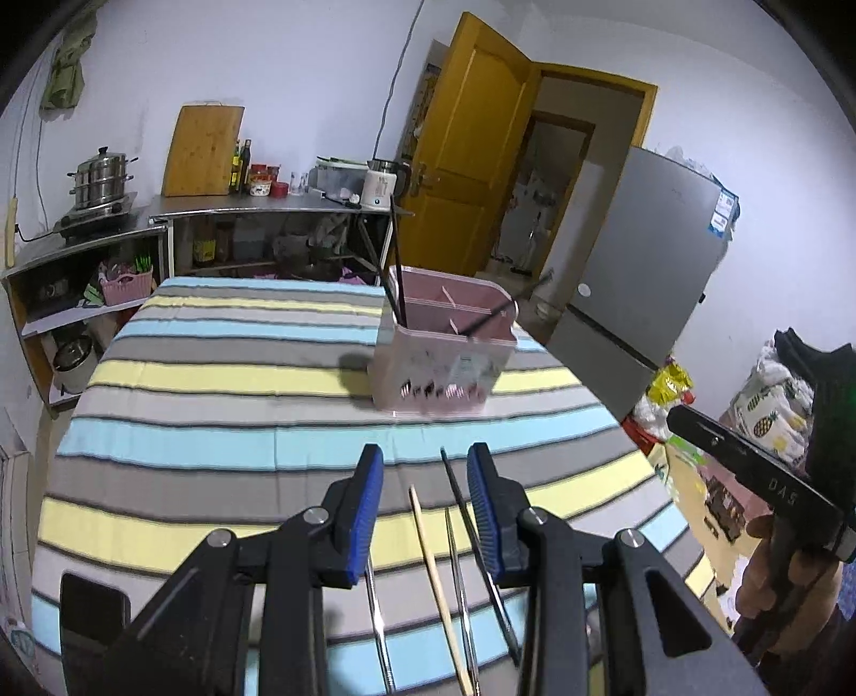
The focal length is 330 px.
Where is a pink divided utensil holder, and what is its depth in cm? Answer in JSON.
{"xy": [426, 368], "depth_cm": 34.9}
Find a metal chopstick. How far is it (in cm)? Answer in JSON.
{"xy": [453, 547], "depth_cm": 25.3}
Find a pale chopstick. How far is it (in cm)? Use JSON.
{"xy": [420, 530], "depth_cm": 26.0}
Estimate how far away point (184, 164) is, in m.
0.934
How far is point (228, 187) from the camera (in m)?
1.129
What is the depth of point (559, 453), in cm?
38.3
